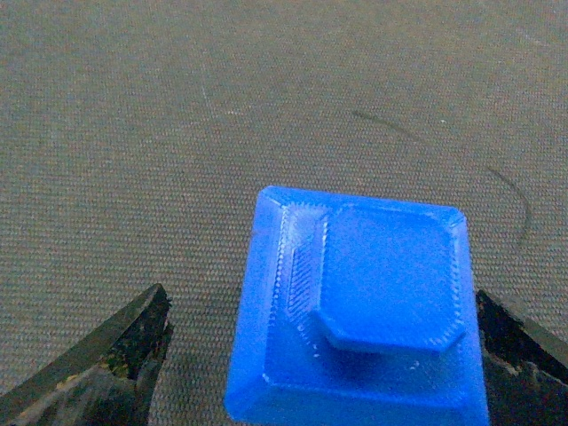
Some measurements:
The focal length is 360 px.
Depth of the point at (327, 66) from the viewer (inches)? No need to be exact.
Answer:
Close to 8 in.
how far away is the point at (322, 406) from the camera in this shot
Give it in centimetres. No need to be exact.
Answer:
Estimated at 6 cm.
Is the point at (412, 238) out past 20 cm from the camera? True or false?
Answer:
false
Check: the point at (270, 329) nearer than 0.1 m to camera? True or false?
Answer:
true
